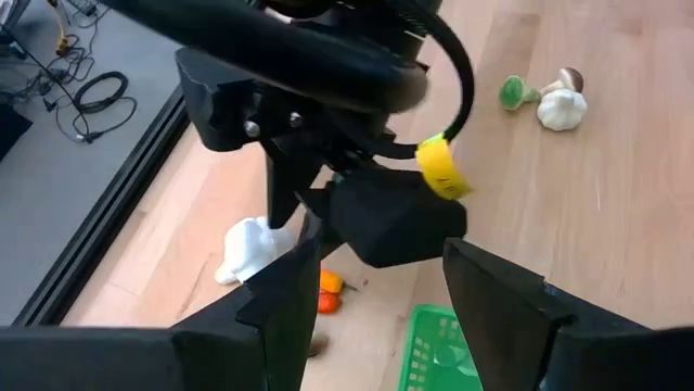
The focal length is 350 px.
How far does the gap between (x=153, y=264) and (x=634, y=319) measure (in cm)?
39.9

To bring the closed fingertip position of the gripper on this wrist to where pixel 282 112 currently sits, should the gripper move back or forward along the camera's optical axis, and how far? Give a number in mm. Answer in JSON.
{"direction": "forward", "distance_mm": 43}

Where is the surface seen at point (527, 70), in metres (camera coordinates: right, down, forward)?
(0.178, -0.129, 0.349)

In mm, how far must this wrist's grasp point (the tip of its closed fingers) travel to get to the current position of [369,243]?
31

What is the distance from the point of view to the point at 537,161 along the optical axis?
0.304m

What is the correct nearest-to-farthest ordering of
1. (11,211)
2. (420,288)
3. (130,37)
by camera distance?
(420,288), (11,211), (130,37)

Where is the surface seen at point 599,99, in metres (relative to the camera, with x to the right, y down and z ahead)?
(0.228, -0.091, 0.318)

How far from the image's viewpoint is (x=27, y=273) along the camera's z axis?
154.0 centimetres

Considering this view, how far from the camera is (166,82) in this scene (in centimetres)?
194.1

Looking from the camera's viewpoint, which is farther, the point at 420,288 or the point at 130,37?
the point at 130,37

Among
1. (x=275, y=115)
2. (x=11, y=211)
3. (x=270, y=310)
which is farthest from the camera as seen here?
(x=11, y=211)

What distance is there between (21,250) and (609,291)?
2.189m

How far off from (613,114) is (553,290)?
0.319 meters

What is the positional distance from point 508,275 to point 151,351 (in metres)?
0.071

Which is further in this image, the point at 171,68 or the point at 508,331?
the point at 171,68

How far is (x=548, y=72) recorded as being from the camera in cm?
34.4

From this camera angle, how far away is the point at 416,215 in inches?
5.55

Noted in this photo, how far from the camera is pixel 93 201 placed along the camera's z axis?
1.650 metres

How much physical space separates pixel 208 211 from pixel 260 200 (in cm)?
5.6

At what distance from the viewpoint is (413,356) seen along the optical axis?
0.684 ft

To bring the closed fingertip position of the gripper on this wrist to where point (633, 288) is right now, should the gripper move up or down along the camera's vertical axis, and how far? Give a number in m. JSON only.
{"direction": "down", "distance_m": 0.044}

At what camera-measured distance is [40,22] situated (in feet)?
8.330

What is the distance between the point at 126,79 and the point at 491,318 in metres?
2.449

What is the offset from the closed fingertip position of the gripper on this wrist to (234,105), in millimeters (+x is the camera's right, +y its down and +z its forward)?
(-57, -57, 34)

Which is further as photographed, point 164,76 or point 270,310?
point 164,76

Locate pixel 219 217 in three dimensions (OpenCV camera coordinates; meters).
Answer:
(-0.129, 0.018, 0.347)

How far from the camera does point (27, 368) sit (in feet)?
0.117
